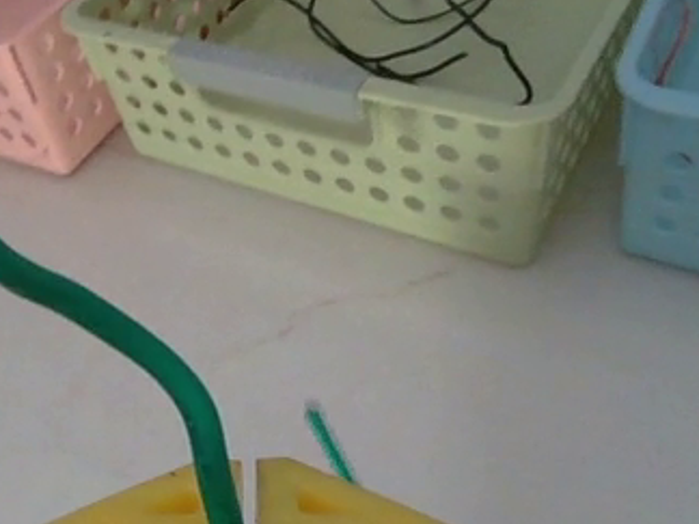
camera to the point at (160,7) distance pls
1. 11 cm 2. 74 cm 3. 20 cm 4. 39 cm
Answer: 4.
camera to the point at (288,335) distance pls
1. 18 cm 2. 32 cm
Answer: 2.
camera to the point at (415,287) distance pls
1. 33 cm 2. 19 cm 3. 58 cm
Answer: 1.
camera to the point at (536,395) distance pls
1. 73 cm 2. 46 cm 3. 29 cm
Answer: 3.
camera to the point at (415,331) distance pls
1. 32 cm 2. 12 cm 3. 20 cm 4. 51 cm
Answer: 1.
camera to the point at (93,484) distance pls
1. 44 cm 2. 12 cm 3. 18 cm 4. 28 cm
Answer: 4.
